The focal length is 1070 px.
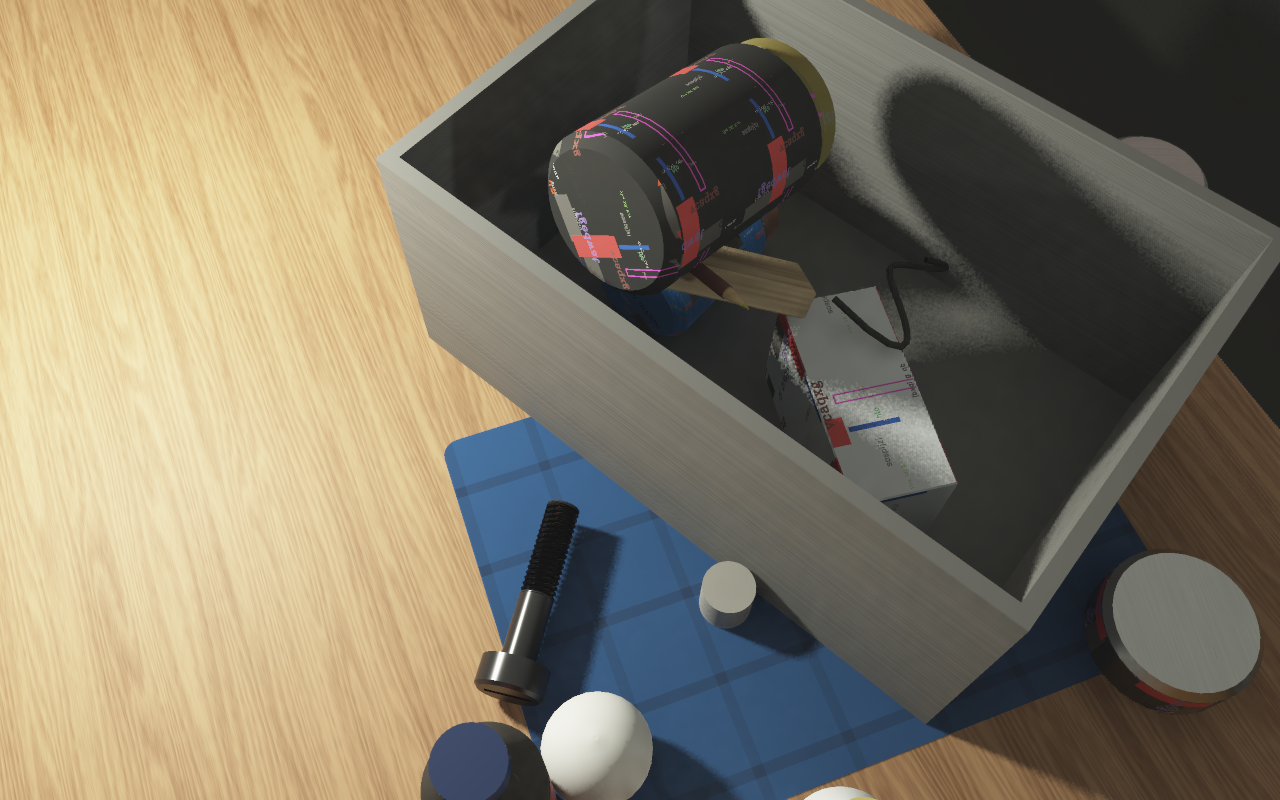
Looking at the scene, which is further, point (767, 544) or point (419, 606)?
point (419, 606)

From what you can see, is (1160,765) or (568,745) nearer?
(568,745)

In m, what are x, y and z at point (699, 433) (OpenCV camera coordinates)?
(0.028, 0.016, 0.513)

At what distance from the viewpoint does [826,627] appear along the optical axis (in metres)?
0.58

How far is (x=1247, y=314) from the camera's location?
1.05m

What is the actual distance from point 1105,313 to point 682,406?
0.29 m

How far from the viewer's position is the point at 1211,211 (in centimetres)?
54.1

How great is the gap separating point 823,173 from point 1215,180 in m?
0.53

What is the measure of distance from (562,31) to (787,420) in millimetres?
259

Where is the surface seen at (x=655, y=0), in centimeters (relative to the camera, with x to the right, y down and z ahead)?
(0.9, -24.4, 65.5)

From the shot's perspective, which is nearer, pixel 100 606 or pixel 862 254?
pixel 100 606

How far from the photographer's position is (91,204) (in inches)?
29.32

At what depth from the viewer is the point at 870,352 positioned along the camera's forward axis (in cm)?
59.6

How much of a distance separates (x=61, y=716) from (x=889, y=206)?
22.52 inches

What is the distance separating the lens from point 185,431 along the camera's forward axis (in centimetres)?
66.0

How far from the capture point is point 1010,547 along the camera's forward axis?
2.055 ft

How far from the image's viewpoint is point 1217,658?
563 mm

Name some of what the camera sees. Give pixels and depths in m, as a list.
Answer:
- can (1173, 632): 0.570 m
- cap (727, 594): 0.584 m
